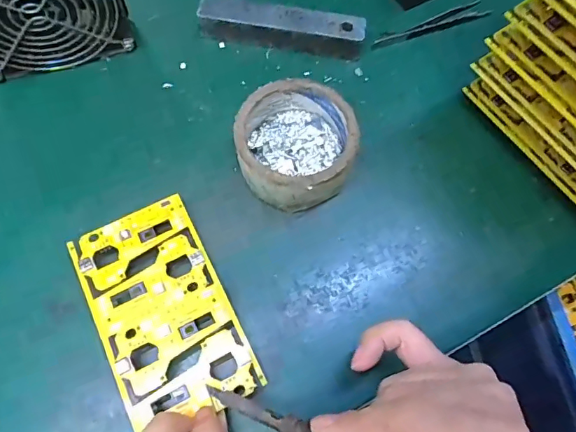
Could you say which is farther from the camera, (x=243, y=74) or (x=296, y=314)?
(x=243, y=74)

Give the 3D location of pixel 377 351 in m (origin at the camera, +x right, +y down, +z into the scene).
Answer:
(0.050, 0.076, 0.264)

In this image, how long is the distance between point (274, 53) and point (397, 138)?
129mm

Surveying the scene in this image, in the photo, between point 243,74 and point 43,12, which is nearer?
point 43,12

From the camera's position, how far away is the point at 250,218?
1.118 ft

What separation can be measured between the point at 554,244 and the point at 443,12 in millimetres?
222

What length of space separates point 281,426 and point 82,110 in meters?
0.280

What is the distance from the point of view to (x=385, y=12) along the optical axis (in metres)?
0.406

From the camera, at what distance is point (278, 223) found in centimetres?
34.3

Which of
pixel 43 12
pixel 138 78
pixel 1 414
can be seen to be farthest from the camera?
pixel 138 78

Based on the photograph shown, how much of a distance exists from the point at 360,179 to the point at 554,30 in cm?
15.8

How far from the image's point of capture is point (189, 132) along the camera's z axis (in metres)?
0.366

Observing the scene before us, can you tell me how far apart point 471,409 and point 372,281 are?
126mm

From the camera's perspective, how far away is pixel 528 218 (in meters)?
0.351

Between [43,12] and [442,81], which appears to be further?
[442,81]

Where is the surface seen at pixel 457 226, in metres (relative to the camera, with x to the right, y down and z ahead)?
(0.126, 0.007, 0.344)

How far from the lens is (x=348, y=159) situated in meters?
0.310

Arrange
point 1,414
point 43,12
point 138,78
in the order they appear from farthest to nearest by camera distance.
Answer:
point 138,78 > point 43,12 > point 1,414

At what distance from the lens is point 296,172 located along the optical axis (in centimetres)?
34.6

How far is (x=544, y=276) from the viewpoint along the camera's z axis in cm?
33.9

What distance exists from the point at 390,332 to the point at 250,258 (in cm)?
11.3

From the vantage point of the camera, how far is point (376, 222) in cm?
34.5

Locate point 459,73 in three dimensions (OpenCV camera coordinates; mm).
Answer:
(148, -123, 391)
